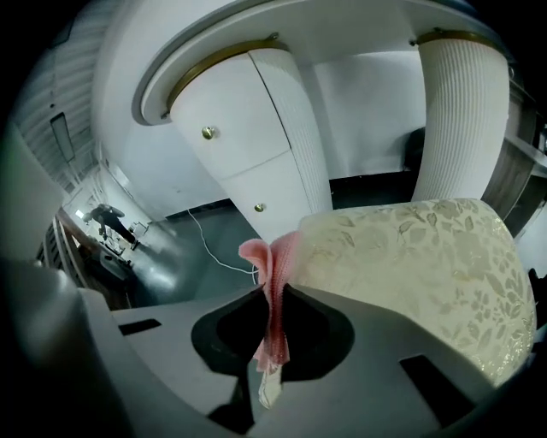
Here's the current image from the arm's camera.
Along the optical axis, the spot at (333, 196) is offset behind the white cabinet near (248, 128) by 0.590 metres.
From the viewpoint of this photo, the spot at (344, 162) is 0.686 metres away.
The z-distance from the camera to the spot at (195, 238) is 1.170 metres.
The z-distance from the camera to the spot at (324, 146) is 0.654 metres.
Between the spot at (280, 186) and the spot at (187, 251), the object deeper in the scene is the spot at (187, 251).
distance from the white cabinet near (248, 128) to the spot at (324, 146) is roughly 0.593 metres
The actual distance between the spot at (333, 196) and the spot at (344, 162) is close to 0.231 metres.
